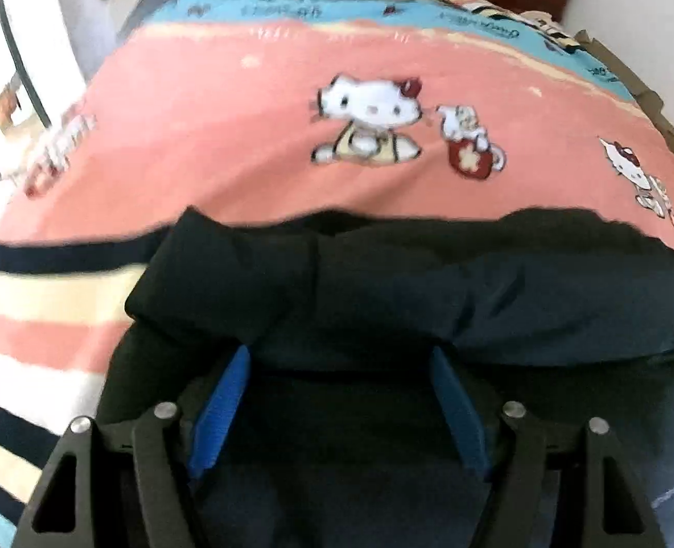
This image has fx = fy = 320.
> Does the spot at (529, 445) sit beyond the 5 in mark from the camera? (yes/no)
no
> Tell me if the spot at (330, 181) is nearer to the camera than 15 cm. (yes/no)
no
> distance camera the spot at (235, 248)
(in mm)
127
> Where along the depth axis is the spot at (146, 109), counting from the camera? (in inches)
12.4
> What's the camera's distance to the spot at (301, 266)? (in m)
0.127
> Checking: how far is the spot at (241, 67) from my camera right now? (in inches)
14.9
